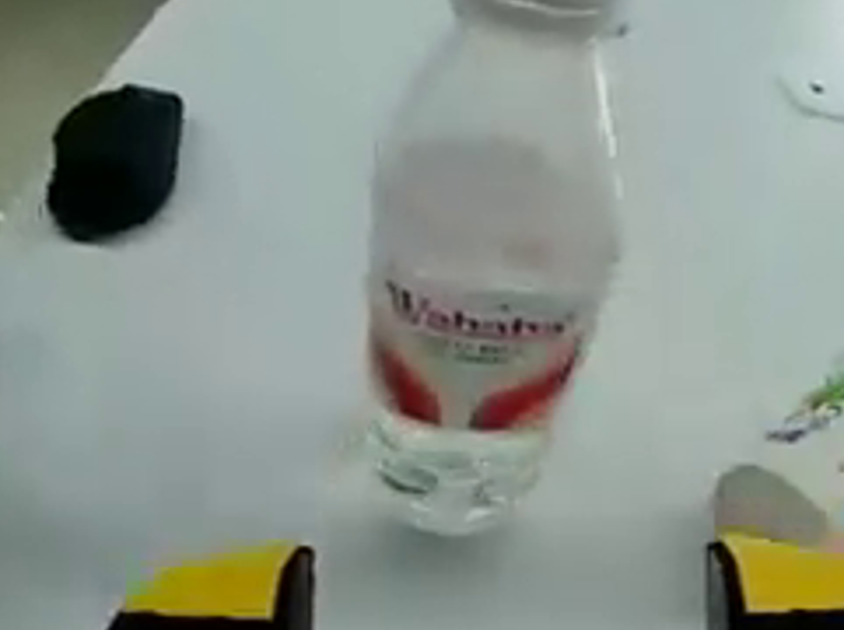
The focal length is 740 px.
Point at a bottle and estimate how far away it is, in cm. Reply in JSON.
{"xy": [495, 176], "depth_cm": 13.2}
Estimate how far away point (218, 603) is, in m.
0.085
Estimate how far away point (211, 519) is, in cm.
19.9
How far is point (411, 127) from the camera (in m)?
0.135
